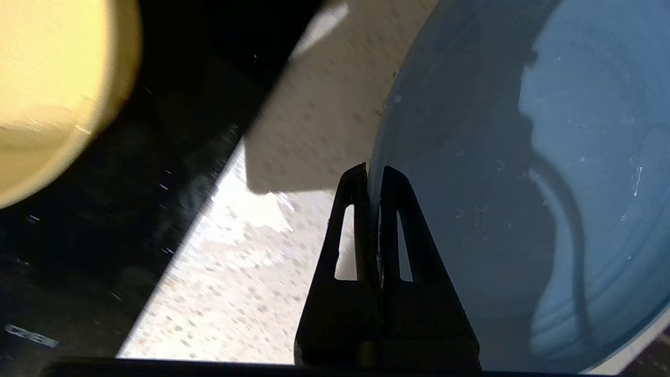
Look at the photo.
<question>depth of the light-blue plate near (x=498, y=184)
In inches, please. Answer in a sentence.</question>
<answer>The light-blue plate near (x=498, y=184) lies at roughly 6.8 inches from the camera.</answer>
<question>Check which of the point at (x=613, y=206) and the point at (x=142, y=206) is farther from the camera. Answer in a sentence.</question>
<answer>From the camera's viewpoint, the farther of the point at (x=613, y=206) and the point at (x=142, y=206) is the point at (x=613, y=206).</answer>
<question>Let me check the distance from the point at (x=578, y=144) to the point at (x=613, y=206). In inches, please. Answer in a sentence.</question>
<answer>A straight line from the point at (x=578, y=144) to the point at (x=613, y=206) would be 1.8 inches long.</answer>
<question>How much distance separates the camera from the point at (x=529, y=57) in inches? Answer in a sentence.</question>
<answer>Along the camera's viewing axis, the point at (x=529, y=57) is 6.0 inches out.</answer>
<question>Tell me how far it is between the point at (x=142, y=206) and the light-blue plate near (x=498, y=184). In inches, please. Answer in a sentence.</question>
<answer>Measured in 3D, the distance from the point at (x=142, y=206) to the light-blue plate near (x=498, y=184) is 6.9 inches.</answer>
<question>What distance separates the point at (x=215, y=135) from the camera in inches? Answer in a sentence.</question>
<answer>Measured from the camera, the point at (x=215, y=135) is 6.0 inches away.</answer>
<question>what is distance of the point at (x=204, y=193) to the camera
In inches, please. Answer in a sentence.</question>
<answer>The distance between the lens and the point at (x=204, y=193) is 6.3 inches.</answer>
